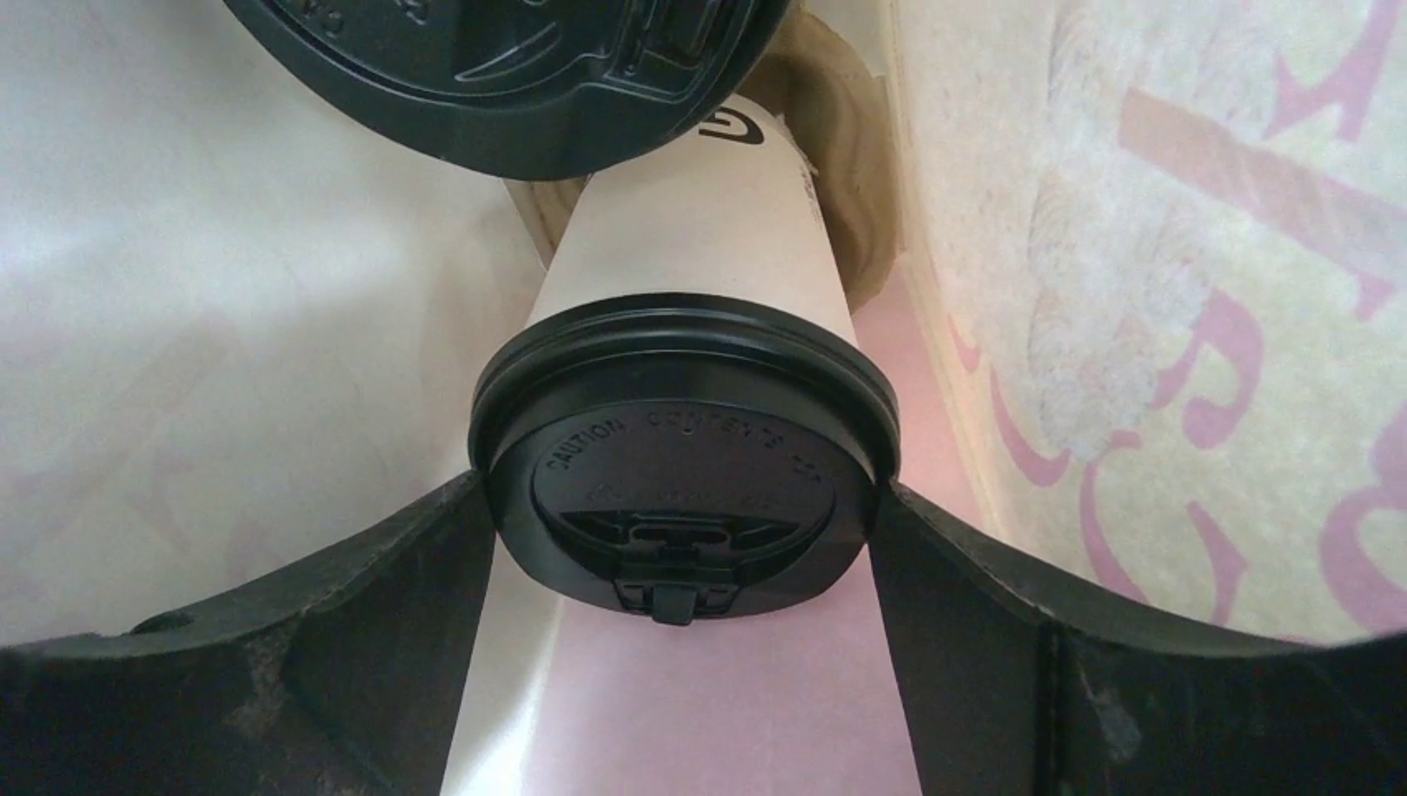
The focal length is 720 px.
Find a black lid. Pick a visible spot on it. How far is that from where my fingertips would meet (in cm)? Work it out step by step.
Where the fingertips would meet: at (680, 494), depth ≈ 14.9 cm
Black lid: at (686, 430), depth ≈ 12.1 cm
Forward = object depth − fingertip depth = 12.1 − 14.9 = -2.8 cm
Right of the fingertips ≈ 0.2 cm
Down from the fingertips ≈ -1.4 cm
Straight-line distance = √(forward² + right² + down²) = √((-2.8)² + 0.2² + (-1.4)²) = 3.1 cm
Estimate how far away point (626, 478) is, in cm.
13.2
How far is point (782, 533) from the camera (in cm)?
14.4
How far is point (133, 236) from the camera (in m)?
0.17
